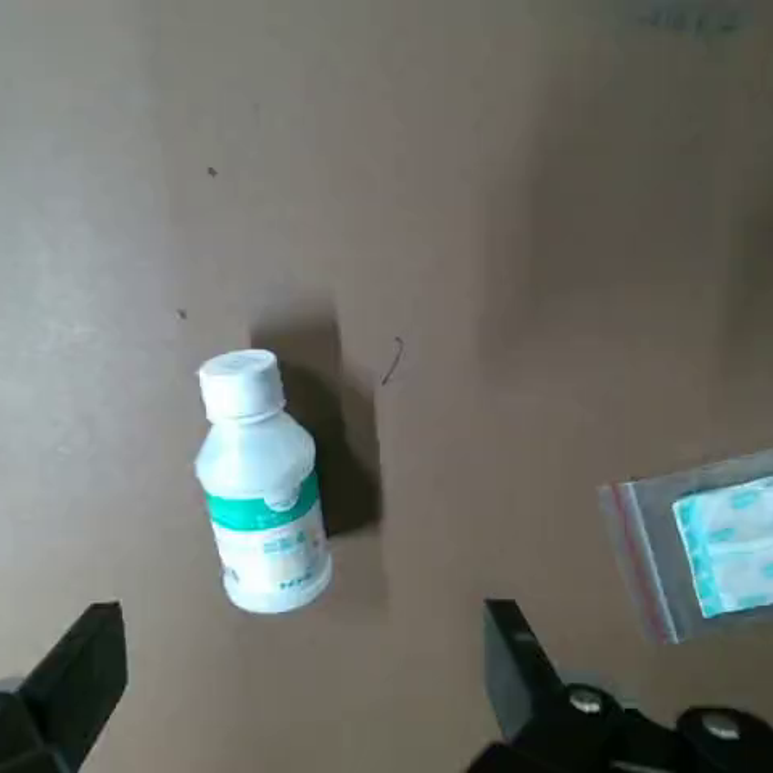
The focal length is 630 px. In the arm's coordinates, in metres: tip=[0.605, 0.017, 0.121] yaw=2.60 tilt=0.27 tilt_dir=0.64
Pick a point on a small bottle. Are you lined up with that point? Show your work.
Small bottle: at (256, 458)
Spot straight below the gripper: (351, 424)
Gap right in the picture ≈ -0.031 m
Gap up in the picture ≈ 0.003 m
Picture right, in the arm's axes = (cos(yaw), sin(yaw)) = (cos(2.60), sin(2.60)) = (-0.857, 0.516)
Picture up, in the arm's axes = (-sin(yaw), cos(yaw)) = (-0.516, -0.857)
Move = gap right × picture right + gap up × picture up = -0.031 × (-0.857, 0.516) + 0.003 × (-0.516, -0.857) = (0.025, -0.019) m
New position = tip + move = (0.605, 0.017) + (0.025, -0.019) = (0.630, -0.002) m
Length of the move = √(0.025² + (-0.019)²) = 0.031 m
Lined up (within 0.02 m)? 0.031 ≥ 0.02, so no
